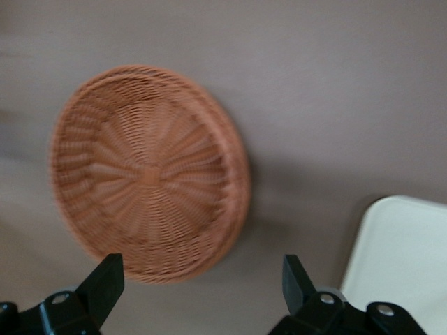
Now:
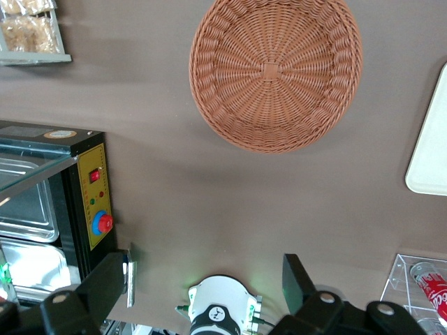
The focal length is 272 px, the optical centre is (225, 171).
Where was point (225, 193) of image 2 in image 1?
hidden
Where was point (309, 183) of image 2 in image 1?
[200, 322]
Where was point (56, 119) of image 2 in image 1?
out of view
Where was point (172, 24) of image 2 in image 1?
[54, 103]
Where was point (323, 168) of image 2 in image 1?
[218, 307]
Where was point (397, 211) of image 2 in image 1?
out of view
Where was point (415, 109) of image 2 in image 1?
[335, 257]
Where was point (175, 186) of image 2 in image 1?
[46, 288]
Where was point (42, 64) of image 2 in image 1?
out of view
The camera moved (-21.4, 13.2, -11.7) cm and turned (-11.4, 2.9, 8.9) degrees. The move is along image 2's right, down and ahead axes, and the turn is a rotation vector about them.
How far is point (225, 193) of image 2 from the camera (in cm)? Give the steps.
Same point in image 1: hidden, so can't triangulate
Depth by eye ≈ 63.1 cm
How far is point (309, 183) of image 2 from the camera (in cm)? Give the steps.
Same point in image 1: (200, 322)
Lens distortion: small
With the camera's turn undone = (200, 322) rotated by (11.4, -2.9, -8.9) degrees = (207, 261)
Shift in x = 207 - 309 = -102 px
Pixels from centre = 207 - 225 = -18 px
Depth = (focal length * move right - pixels from centre * move ahead) / shift = (272 * (-21.4) - (-18) * (-11.7)) / (-102) = (-5820.8 - 210.6) / (-102) = -6031.4 / (-102) = 59.1 cm
